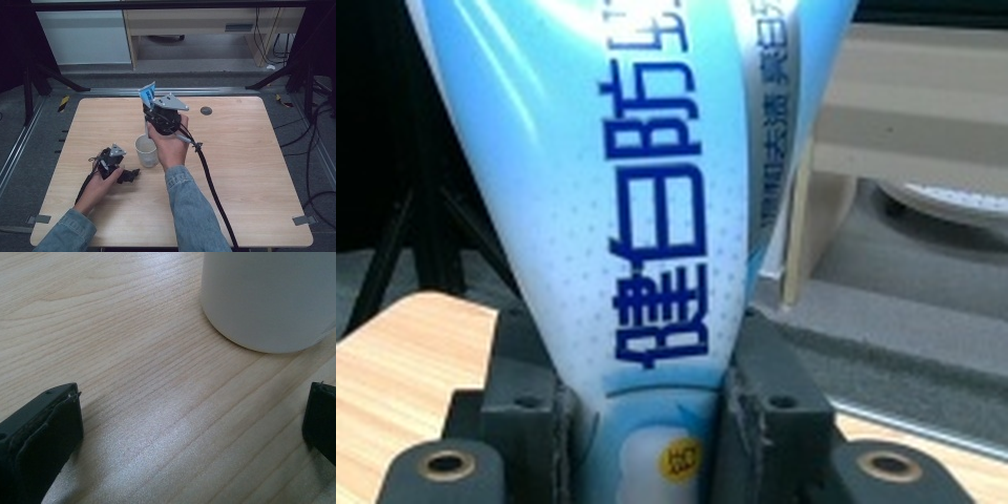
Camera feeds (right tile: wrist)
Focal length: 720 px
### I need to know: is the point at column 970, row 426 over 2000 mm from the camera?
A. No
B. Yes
A

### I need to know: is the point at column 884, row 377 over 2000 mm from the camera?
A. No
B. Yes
A

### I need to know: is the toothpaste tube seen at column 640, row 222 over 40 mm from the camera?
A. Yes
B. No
A

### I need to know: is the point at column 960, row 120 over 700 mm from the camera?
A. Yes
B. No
A

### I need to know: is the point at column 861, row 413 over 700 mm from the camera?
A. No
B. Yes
B

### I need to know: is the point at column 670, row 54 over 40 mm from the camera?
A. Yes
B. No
A

